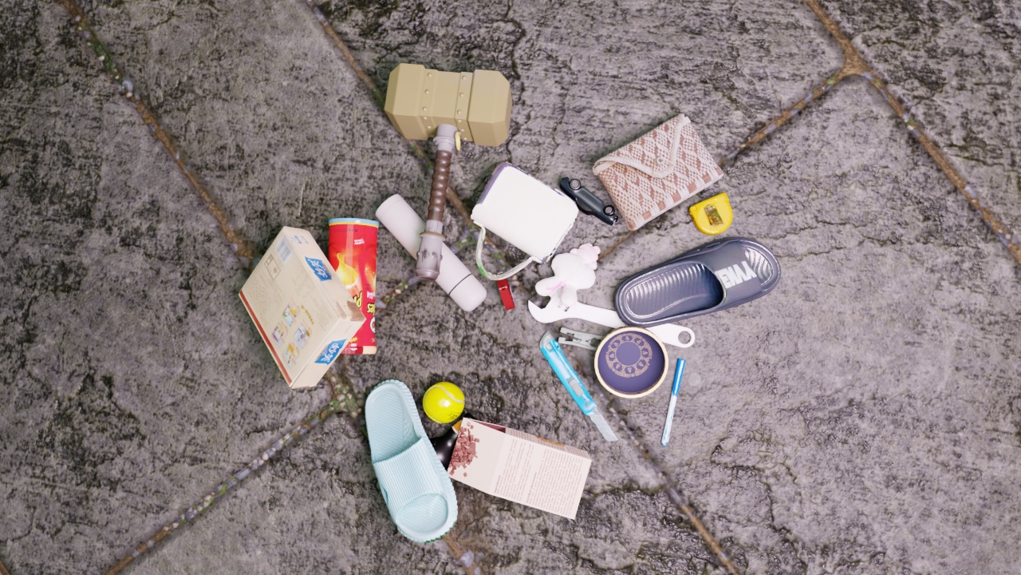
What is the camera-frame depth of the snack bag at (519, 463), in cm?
114.8
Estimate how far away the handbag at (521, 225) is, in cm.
117.3
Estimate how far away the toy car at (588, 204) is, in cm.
118.0
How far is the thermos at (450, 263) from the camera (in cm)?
119.3
